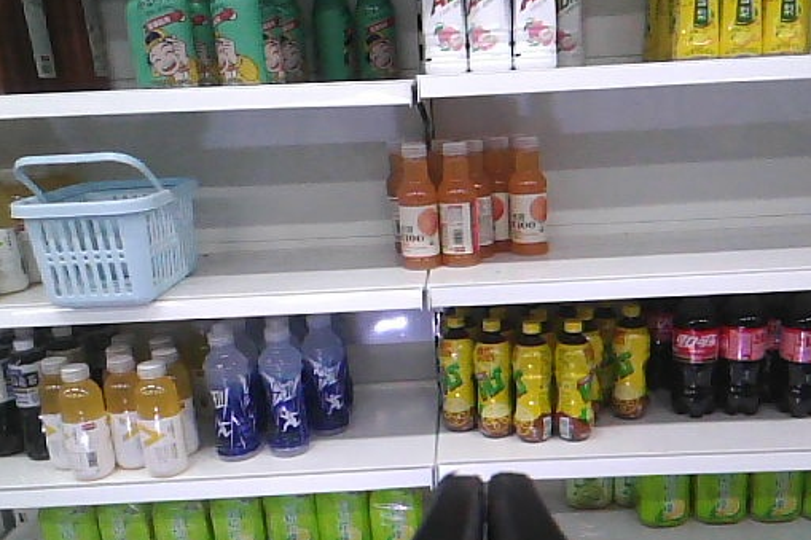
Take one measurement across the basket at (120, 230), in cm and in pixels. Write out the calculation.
Real size ~ 24.8 cm
Opposite edges: (27, 230), (193, 230)
Apparent size = 193 - 27 = 166 px
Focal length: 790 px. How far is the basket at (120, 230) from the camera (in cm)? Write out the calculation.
Distance from the camera = focal length * real size / apparent size = 790 * 24.8 / 166 = 118.0 cm
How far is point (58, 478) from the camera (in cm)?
126.9
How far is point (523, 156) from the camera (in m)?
1.297
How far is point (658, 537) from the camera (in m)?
1.471
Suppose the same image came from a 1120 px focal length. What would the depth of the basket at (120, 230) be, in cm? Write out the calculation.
Distance from the camera = focal length * real size / apparent size = 1120 * 24.8 / 166 = 167.3 cm
